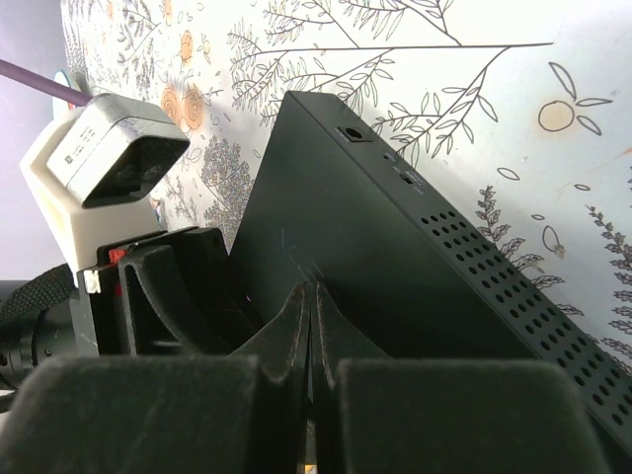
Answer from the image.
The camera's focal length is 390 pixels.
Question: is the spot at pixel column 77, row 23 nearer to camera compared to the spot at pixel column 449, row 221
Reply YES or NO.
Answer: NO

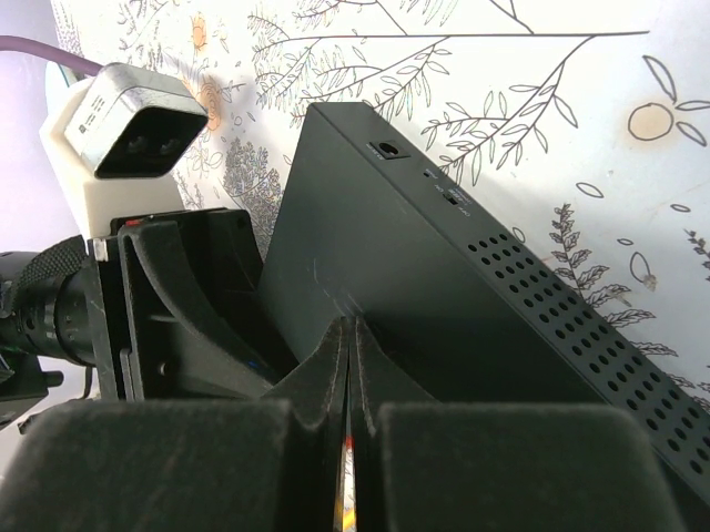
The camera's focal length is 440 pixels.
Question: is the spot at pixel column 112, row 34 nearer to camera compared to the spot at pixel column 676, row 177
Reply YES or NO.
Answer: NO

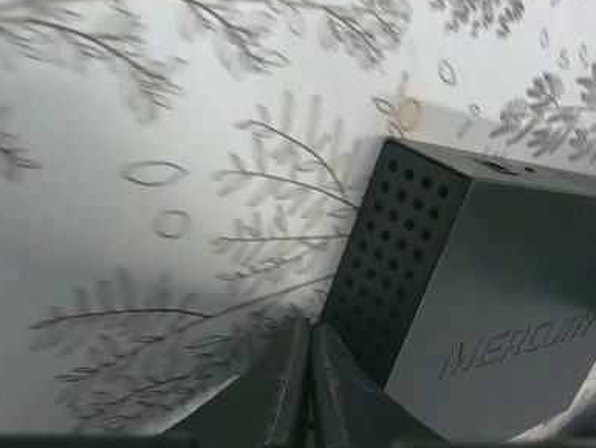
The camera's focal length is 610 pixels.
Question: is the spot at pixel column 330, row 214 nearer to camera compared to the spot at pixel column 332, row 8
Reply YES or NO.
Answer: NO

